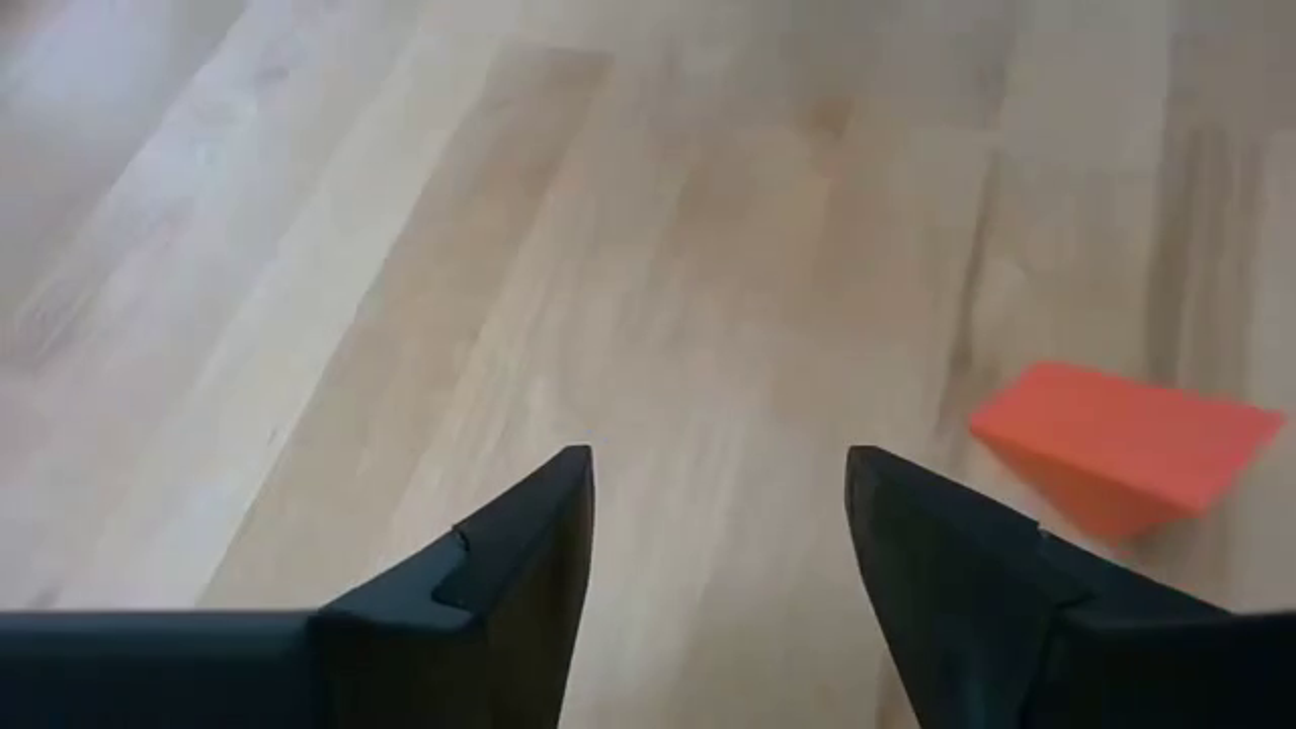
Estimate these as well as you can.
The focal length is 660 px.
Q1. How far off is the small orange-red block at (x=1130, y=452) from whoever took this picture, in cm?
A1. 13.9 cm.

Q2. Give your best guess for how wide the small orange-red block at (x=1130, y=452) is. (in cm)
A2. 3.7 cm.

